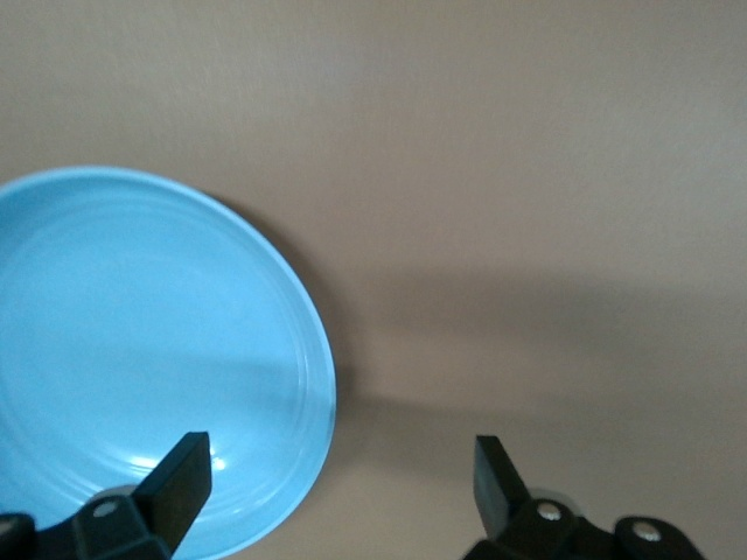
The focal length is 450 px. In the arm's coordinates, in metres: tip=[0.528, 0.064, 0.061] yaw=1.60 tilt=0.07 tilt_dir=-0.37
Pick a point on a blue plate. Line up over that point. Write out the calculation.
Blue plate: at (153, 351)
Where the gripper would land: (357, 377)
Error right in the picture ≈ -0.102 m
Error up in the picture ≈ 0.016 m
Picture right, in the arm's axes = (cos(yaw), sin(yaw)) = (cos(1.60), sin(1.60)) = (-0.029, 1.000)
Picture up, in the arm's axes = (-sin(yaw), cos(yaw)) = (-1.000, -0.029)
Move = error right × picture right + error up × picture up = -0.102 × (-0.029, 1.000) + 0.016 × (-1.000, -0.029) = (-0.013, -0.102) m
Target = tip + move = (0.528, 0.064) + (-0.013, -0.102) = (0.515, -0.038) m
Distance to move = √((-0.013)² + (-0.102)²) = 0.103 m
Lined up before moving (within 0.02 m)? 0.103 ≥ 0.02, so no
